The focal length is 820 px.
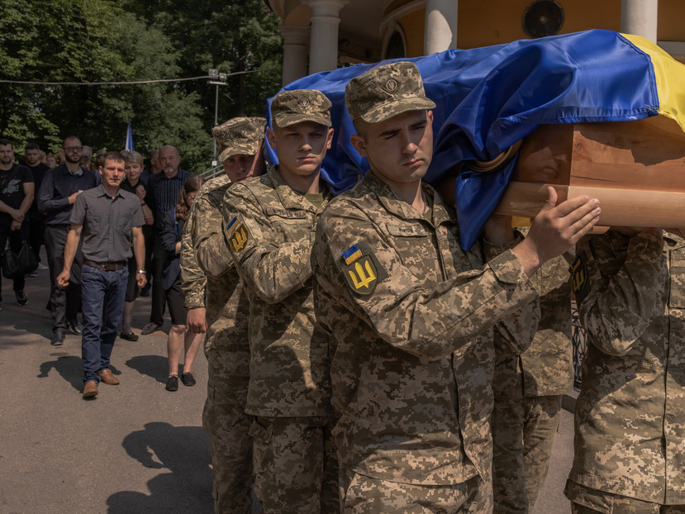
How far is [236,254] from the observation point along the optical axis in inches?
135

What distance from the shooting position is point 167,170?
8.63 metres

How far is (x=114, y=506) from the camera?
4828mm

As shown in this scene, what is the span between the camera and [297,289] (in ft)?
10.6

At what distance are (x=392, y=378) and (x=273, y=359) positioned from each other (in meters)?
1.04

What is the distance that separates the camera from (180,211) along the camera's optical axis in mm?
7698

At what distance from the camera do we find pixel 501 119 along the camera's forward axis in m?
2.64

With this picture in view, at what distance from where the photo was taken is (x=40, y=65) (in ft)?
116

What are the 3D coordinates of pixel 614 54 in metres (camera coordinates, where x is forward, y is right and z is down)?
(2.70, 0.90, -0.67)

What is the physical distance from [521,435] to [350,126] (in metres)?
1.60

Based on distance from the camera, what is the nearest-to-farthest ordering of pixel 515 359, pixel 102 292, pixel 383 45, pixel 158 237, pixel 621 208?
1. pixel 621 208
2. pixel 515 359
3. pixel 102 292
4. pixel 158 237
5. pixel 383 45

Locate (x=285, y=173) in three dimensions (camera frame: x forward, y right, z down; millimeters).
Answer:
(3765, -262, -382)

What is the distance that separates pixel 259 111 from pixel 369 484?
43.3 metres

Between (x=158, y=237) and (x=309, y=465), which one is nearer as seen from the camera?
(x=309, y=465)

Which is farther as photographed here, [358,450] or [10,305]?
[10,305]

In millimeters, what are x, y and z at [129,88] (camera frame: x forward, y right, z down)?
(37993, -9886, -7798)

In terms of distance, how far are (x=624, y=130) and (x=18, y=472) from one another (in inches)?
174

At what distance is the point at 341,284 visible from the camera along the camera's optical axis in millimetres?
2451

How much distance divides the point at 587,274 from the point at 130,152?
23.2 feet

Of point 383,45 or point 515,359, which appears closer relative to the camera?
point 515,359

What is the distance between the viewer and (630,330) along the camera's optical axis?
113 inches

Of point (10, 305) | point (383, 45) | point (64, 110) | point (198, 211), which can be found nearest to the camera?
point (198, 211)

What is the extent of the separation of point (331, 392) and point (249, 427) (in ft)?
3.12
